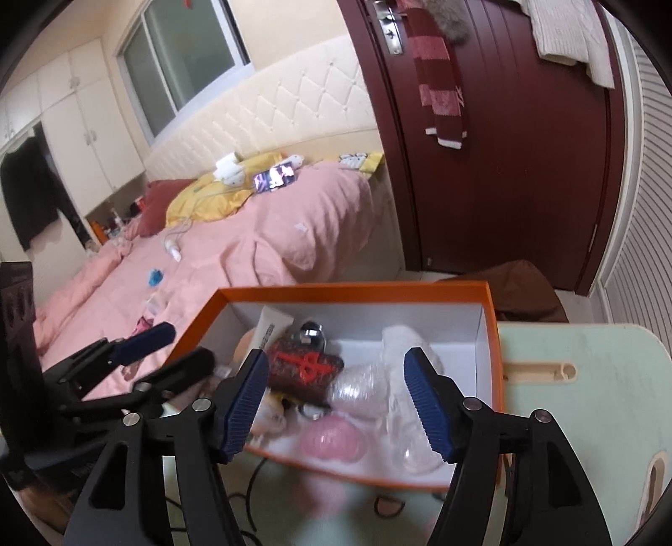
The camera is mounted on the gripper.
depth reading for the point at (403,148) ... 70.9 cm.
the point at (322,152) vs the point at (303,480) closest ... The point at (303,480).
closest between the point at (548,228) and the point at (382,444) ... The point at (382,444).
